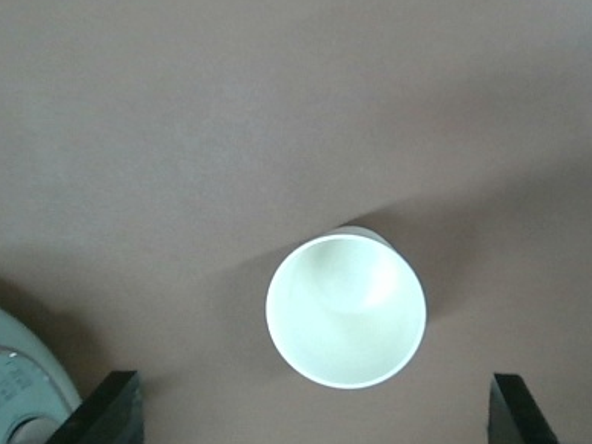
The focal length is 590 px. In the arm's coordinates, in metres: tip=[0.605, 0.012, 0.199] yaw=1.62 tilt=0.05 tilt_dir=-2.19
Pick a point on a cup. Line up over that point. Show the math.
Cup: pixel (345, 301)
Spot straight below the gripper: (347, 265)
Offset right in the picture ~ -0.002 m
Offset up in the picture ~ -0.023 m
Picture right, in the arm's axes = (cos(yaw), sin(yaw)) = (cos(1.62), sin(1.62)) = (-0.049, 0.999)
Picture up, in the arm's axes = (-sin(yaw), cos(yaw)) = (-0.999, -0.049)
Move = offset right * picture right + offset up * picture up = -0.002 * (-0.049, 0.999) + (-0.023) * (-0.999, -0.049) = (0.023, -0.001) m
New position = tip + move = (0.605, 0.012) + (0.023, -0.001) = (0.628, 0.011) m
Length of the move = sqrt(0.023**2 + (-0.001)**2) = 0.023 m
Lined up before the move (within 0.02 m)? 0.023 >= 0.02, so no
